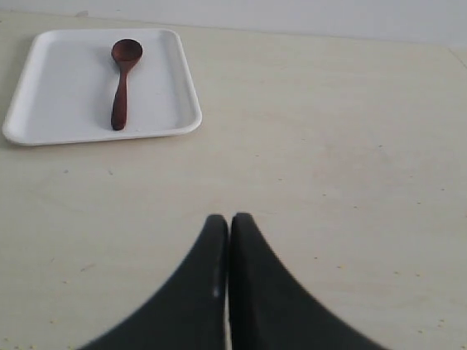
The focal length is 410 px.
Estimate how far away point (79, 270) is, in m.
0.298
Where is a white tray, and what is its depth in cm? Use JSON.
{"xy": [62, 101], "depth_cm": 46.2}
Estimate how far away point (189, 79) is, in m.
0.502
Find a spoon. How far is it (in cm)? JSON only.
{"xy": [127, 52], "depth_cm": 54.1}
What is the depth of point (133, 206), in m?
0.350
